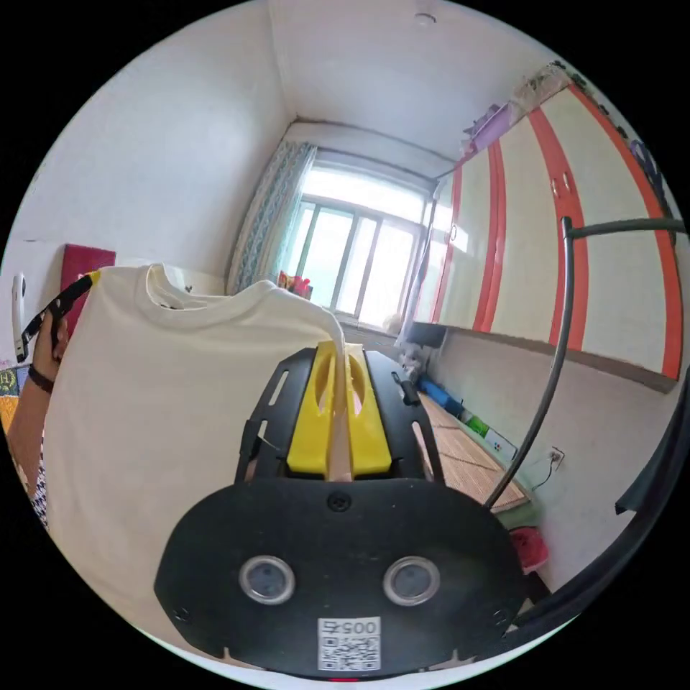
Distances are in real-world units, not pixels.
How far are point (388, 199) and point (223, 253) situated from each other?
7.423 feet

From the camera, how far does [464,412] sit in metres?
1.470

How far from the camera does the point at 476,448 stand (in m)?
1.040

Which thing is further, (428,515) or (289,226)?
(289,226)

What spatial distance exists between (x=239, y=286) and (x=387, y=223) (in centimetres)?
210.2

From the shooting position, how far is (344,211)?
2.426m

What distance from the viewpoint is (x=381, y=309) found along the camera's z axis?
8.539 feet

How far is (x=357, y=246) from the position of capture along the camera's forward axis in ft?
8.184

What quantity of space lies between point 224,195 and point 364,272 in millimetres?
1947

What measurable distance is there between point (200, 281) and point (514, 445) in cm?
291.6

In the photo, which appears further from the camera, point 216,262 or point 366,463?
point 216,262

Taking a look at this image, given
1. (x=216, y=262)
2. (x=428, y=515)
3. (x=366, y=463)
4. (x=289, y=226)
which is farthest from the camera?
(x=289, y=226)

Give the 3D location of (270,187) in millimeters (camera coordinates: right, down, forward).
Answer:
(-993, -2100, 2026)

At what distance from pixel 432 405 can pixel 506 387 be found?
713 mm

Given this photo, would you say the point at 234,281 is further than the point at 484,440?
Yes

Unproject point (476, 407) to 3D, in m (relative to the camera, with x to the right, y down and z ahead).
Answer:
(1.020, 0.463, 1.351)

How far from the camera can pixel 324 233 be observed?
97.36 inches

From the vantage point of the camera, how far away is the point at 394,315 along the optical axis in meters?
2.509

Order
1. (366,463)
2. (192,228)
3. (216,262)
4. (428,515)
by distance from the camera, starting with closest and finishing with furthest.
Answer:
(428,515), (366,463), (192,228), (216,262)

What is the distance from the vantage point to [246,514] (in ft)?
0.128

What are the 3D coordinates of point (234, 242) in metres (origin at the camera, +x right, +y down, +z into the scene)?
(-1.370, -1.290, 2.046)

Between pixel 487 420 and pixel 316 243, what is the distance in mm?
2740

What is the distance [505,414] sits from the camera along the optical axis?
103.8 centimetres
